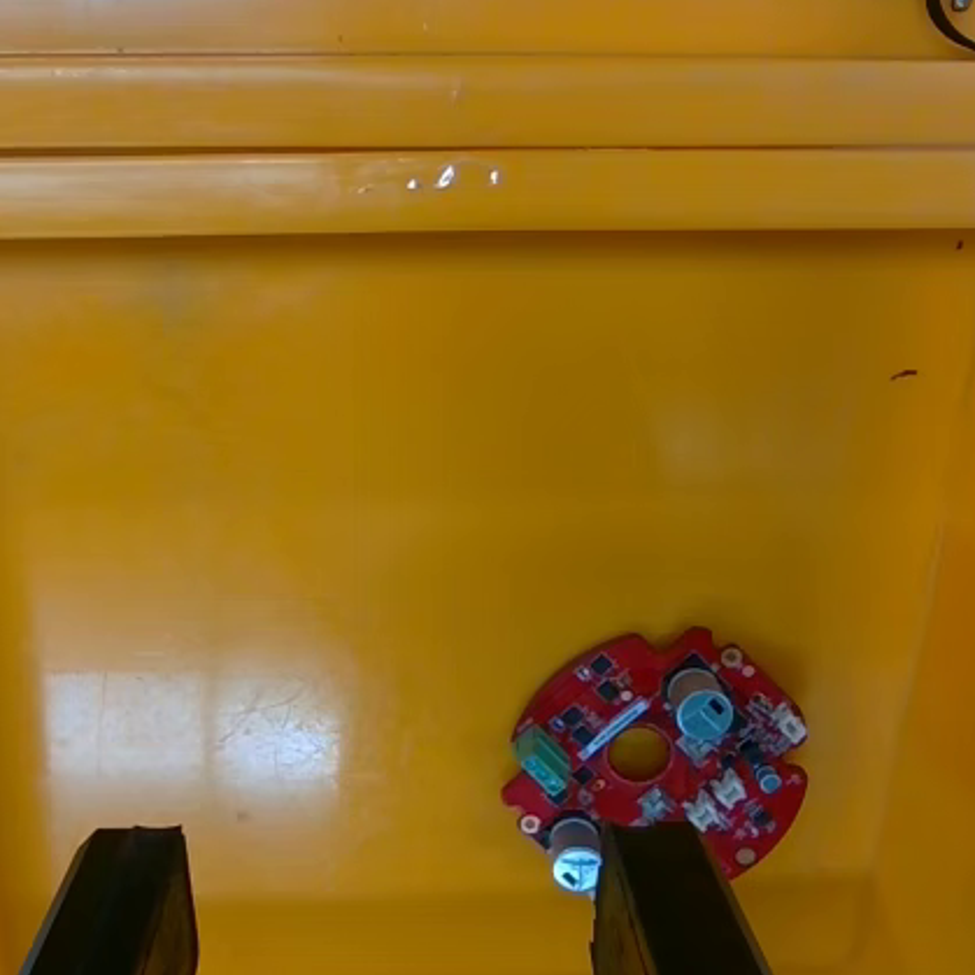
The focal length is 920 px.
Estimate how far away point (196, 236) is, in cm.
17.8
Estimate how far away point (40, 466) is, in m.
0.257
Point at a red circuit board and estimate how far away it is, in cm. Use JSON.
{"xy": [657, 785], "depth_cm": 28.6}
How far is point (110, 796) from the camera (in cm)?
29.3
